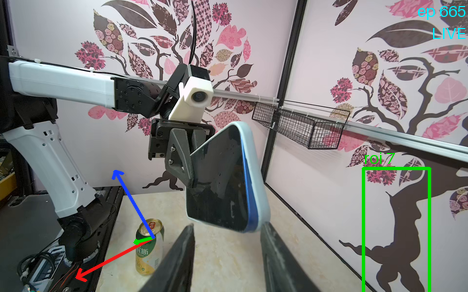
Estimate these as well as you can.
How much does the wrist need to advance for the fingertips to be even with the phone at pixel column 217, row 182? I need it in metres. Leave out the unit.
0.049
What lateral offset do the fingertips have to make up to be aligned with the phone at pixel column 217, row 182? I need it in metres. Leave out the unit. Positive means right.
-0.007
